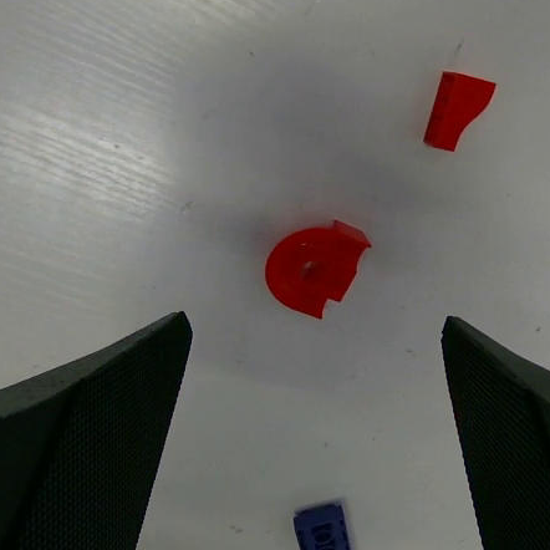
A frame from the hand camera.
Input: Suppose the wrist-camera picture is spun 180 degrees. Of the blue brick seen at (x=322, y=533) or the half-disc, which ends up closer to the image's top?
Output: the blue brick
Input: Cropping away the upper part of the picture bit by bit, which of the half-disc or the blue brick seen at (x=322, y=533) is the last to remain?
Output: the blue brick
